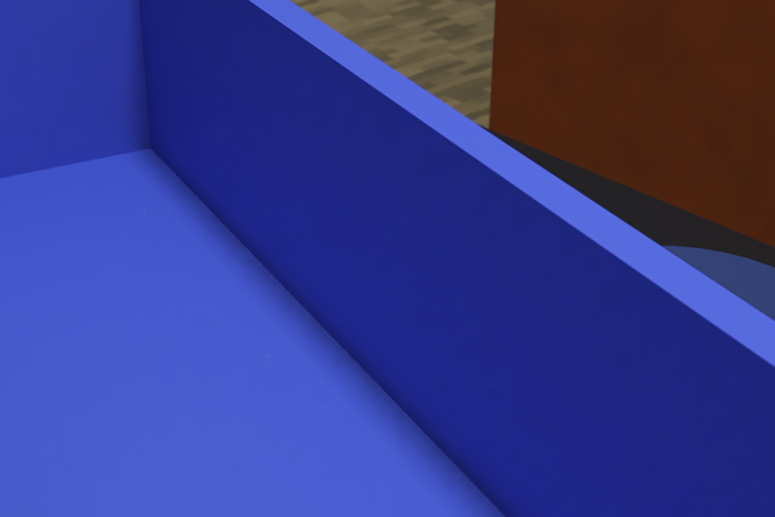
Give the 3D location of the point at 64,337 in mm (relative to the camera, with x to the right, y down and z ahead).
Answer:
(-78, 19, 336)

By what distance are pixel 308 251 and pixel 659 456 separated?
13.3cm

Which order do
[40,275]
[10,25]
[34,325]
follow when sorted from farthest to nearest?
[10,25], [40,275], [34,325]

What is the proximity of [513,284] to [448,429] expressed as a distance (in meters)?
0.050

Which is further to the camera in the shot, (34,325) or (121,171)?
(121,171)

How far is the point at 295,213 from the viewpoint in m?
0.340

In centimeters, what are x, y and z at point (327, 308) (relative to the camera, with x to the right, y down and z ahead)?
(-1.5, 1.2, 33.6)

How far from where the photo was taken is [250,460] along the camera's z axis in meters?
0.294

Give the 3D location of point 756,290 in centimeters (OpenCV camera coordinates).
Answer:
(8.7, 0.8, 32.7)

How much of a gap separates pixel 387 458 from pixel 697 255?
100mm

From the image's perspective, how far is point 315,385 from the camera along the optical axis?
31.9cm

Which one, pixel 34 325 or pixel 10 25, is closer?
pixel 34 325

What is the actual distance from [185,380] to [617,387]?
123 millimetres

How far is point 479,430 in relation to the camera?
280 millimetres

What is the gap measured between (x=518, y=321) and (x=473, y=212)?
22 millimetres

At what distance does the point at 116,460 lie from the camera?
0.293 metres

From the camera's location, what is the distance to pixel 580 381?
0.242 metres

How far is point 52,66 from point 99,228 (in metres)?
0.055

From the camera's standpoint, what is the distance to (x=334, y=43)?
31.0 centimetres

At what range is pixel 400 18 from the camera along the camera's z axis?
244.8cm

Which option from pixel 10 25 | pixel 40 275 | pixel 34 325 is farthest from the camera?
pixel 10 25

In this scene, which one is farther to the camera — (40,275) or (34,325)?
(40,275)

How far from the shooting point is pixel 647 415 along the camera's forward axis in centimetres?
22.6
